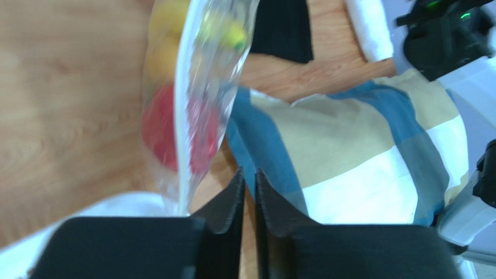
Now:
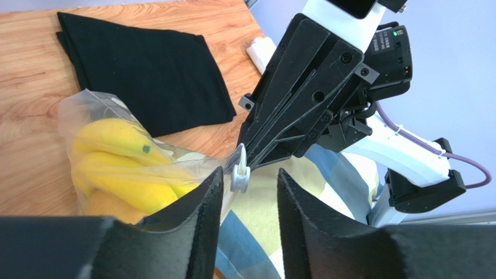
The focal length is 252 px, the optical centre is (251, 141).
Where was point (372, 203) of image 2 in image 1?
[449, 200]
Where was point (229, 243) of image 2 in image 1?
[265, 161]
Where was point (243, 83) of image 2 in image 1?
[331, 32]
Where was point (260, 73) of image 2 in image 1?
[353, 26]
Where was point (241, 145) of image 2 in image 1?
moved
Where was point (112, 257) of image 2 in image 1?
on the gripper
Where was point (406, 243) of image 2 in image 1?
on the gripper
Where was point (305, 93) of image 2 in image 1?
out of view
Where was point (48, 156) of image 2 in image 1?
[131, 31]
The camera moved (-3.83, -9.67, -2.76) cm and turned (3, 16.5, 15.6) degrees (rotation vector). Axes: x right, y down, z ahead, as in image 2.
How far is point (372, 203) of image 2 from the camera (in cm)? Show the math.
In image 1: (449, 200)
Lens distortion: small
Corrected for the turn = (449, 200) rotated by (-3, -16.5, -15.6) degrees = (361, 165)
Disparity in y = 165 - 203 = -38 px
Pixels from centre = 165 - 141 = 24 px
Depth = (focal length * move down - pixels from centre * move ahead) / disparity = (252 * (-9.67) - 24 * (-2.76)) / (-38) = (-2436.84 - (-66.24)) / (-38) = -2370.6 / (-38) = 62.4 cm
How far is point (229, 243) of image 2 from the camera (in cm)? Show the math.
In image 1: (265, 161)
Lens distortion: small
Corrected for the turn = (265, 161) rotated by (-3, -16.5, -15.6) degrees = (199, 180)
Disparity in y = 180 - 243 = -63 px
Pixels from centre = 180 - 141 = 39 px
Depth = (focal length * move down - pixels from centre * move ahead) / disparity = (252 * (-9.67) - 39 * (-2.76)) / (-63) = (-2436.84 - (-107.64)) / (-63) = -2329.2 / (-63) = 37.0 cm
